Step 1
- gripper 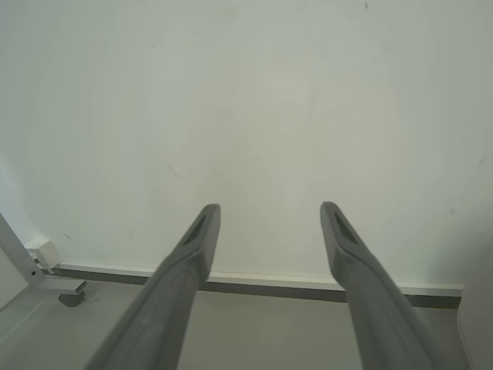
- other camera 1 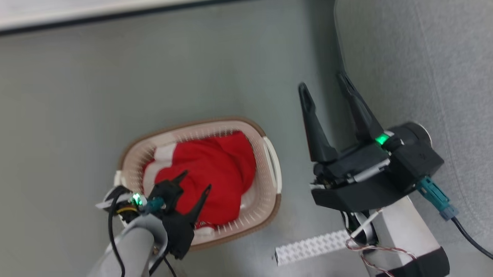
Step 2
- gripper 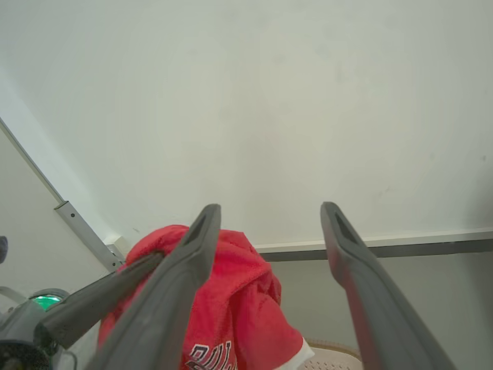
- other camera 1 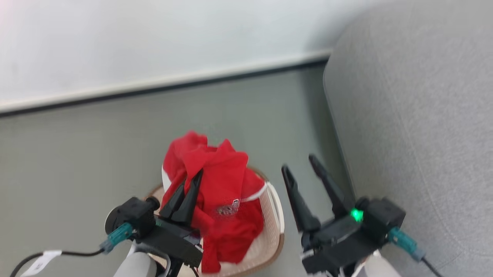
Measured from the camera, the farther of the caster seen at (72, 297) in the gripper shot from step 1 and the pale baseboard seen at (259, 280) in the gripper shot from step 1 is the caster.
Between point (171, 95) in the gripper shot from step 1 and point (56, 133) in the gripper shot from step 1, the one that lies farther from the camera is point (56, 133) in the gripper shot from step 1.
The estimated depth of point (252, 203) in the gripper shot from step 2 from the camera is 0.667 metres.
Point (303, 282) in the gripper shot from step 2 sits 0.643 metres from the camera.
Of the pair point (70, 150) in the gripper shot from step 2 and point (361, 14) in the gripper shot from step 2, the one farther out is point (70, 150) in the gripper shot from step 2.
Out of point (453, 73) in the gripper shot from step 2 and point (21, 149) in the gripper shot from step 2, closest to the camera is point (453, 73) in the gripper shot from step 2.
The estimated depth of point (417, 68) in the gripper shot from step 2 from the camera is 0.392 metres.
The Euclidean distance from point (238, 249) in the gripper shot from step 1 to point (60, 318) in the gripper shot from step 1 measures 0.578 metres.
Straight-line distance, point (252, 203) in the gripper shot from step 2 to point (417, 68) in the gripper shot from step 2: 0.454 metres.
